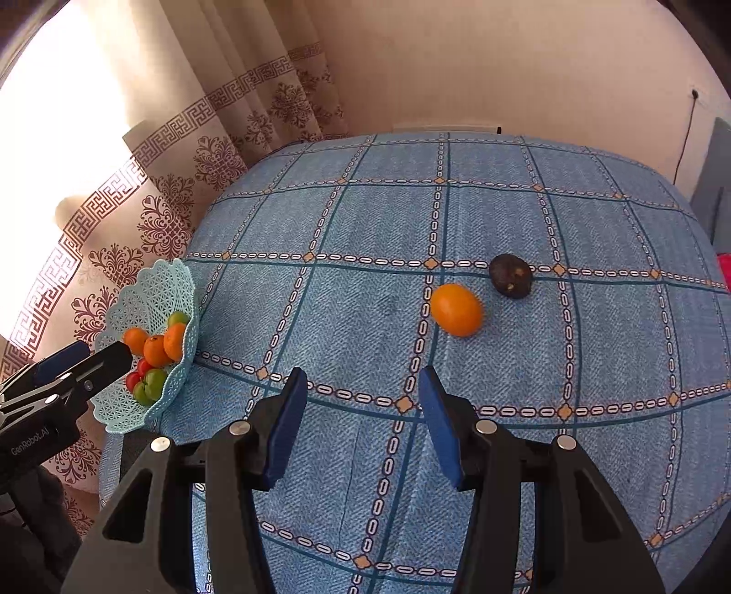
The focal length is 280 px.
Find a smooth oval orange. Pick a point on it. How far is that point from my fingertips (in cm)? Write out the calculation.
Where the fingertips would meet: at (365, 379), depth ~ 12.9 cm
Smooth oval orange: at (455, 306), depth ~ 19.8 cm
Ahead = object depth - fingertip depth = 19.8 - 12.9 = 6.9 cm
Right of the fingertips ~ 6.6 cm
Down from the fingertips ~ -3.3 cm
Total distance = sqrt(ahead**2 + right**2 + down**2) = sqrt(6.9**2 + 6.6**2 + (-3.3)**2) = 10.1 cm
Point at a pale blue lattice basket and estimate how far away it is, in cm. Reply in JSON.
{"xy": [163, 289], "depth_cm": 30.2}
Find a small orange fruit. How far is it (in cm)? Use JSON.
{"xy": [173, 335], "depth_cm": 23.7}
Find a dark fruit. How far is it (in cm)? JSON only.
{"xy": [511, 275], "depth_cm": 20.4}
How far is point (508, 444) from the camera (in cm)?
6.6
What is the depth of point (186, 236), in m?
0.40
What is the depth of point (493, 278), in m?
0.21
